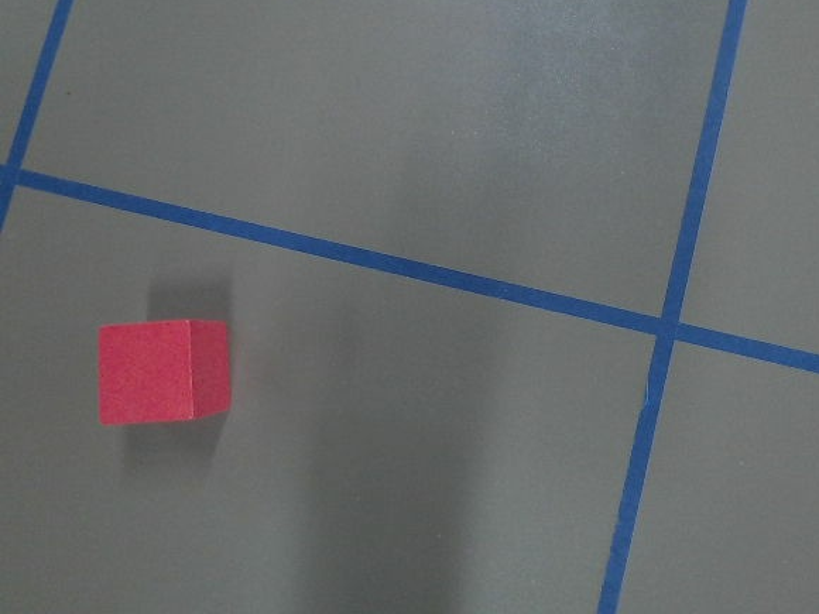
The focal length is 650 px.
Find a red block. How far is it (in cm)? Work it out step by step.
Position in the image: (164, 370)
Edges: (161, 322), (166, 421)
Size in pixels = √((166 − 161)² + (421 − 322)²) = 99 px
Actual size ≈ 5.0 cm
Depth = focal length × actual size / size in pixels = 650 × 5.0 / 99 = 32.8 cm
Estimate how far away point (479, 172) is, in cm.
38.1
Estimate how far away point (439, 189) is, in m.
0.381
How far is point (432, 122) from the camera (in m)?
0.385
